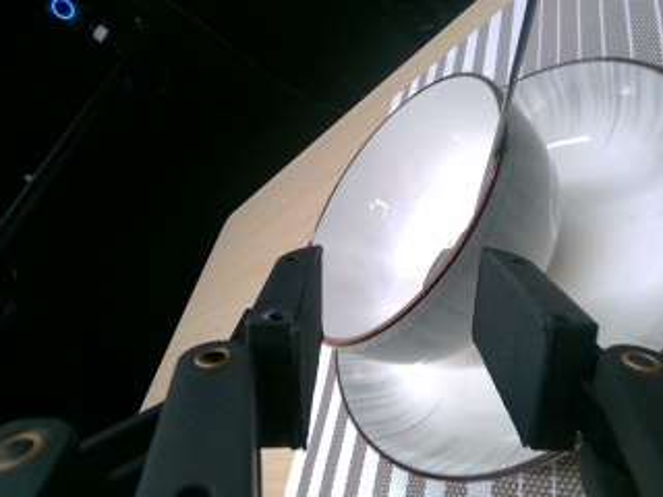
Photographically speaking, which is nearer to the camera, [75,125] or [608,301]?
[608,301]

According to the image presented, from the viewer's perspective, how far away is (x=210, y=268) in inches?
30.11

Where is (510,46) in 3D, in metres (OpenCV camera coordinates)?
(0.123, -0.139, 0.302)

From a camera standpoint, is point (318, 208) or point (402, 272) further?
point (318, 208)

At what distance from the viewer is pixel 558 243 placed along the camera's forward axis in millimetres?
181

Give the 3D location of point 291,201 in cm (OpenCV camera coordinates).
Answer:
(-4.9, -5.7, 55.7)

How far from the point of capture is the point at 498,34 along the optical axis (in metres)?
0.326

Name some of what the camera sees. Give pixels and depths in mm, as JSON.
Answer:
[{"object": "bowl", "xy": [405, 226], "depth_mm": 222}]

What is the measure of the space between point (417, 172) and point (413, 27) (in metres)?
1.606

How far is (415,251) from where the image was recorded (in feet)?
0.722

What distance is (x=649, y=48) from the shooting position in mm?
198

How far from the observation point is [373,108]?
18.65 inches

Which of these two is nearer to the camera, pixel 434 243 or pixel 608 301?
pixel 608 301

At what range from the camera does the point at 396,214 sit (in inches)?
8.72

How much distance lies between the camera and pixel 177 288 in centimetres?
137.6

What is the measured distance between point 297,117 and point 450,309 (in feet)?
5.379

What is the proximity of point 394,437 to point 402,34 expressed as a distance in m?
1.608

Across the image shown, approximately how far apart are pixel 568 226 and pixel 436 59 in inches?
10.74
